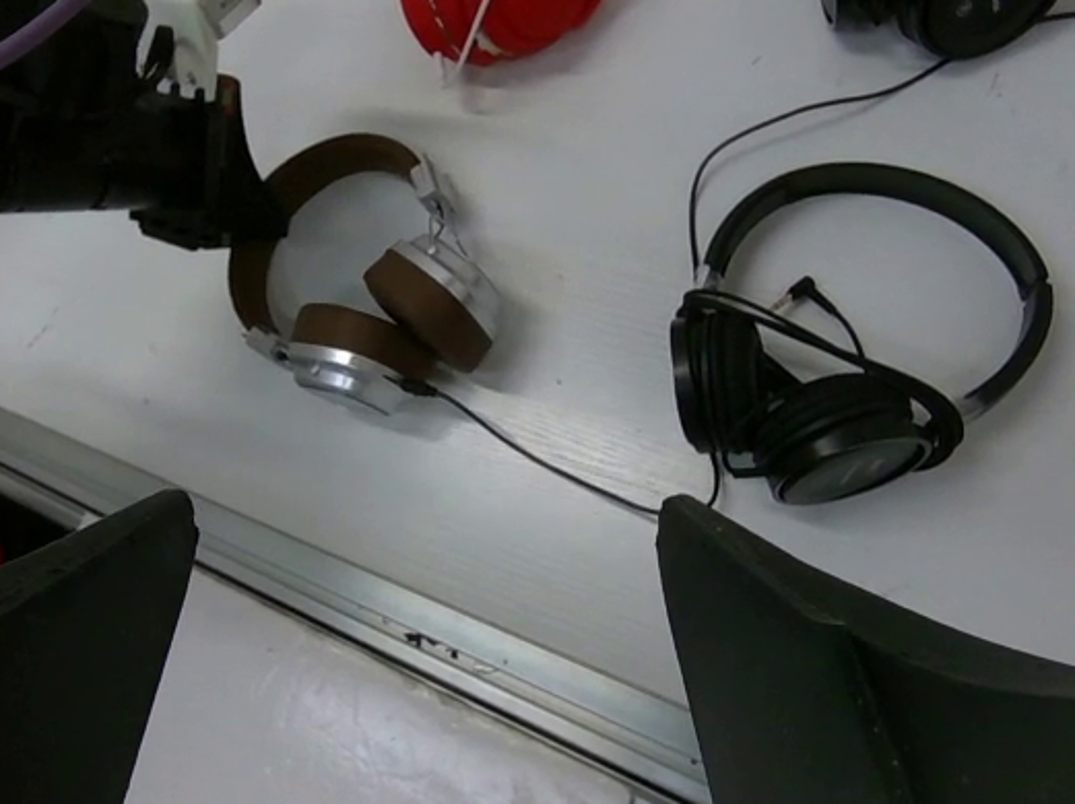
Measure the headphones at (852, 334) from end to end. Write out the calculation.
Actual size ≈ 14.2 cm
Edge pixels: (706, 255), (987, 408)
Size in pixels = √((987 - 706)² + (408 - 255)²) = 320 px
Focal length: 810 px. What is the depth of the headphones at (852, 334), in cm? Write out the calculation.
Depth = focal length × actual size / size in pixels = 810 × 14.2 / 320 = 35.9 cm
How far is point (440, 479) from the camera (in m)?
0.47
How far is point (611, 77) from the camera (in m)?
0.48
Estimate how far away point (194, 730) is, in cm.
48.8
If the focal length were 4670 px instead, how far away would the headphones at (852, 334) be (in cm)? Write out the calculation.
Depth = focal length × actual size / size in pixels = 4670 × 14.2 / 320 = 207.2 cm
